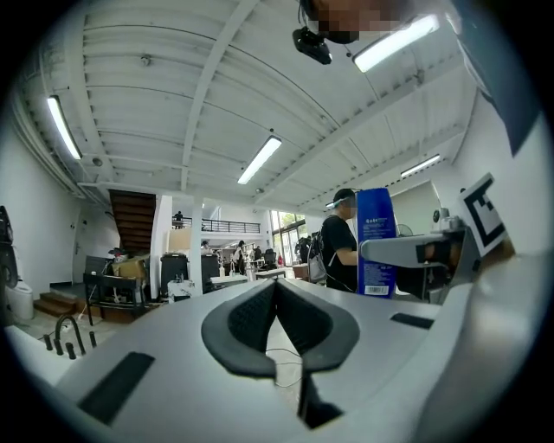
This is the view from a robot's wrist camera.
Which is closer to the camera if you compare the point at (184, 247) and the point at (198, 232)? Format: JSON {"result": "point at (198, 232)"}
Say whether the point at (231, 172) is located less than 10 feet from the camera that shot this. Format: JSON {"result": true}
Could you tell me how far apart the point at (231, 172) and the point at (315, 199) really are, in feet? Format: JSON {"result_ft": 9.0}
